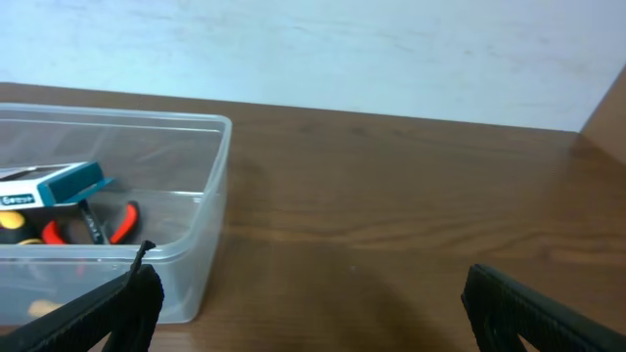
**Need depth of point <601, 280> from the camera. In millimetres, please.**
Point <601, 280> sits about 325 mm away.

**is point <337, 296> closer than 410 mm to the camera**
yes

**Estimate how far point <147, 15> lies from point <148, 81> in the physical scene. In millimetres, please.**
I get 113 mm.

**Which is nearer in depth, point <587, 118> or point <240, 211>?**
Point <240, 211>, I think.

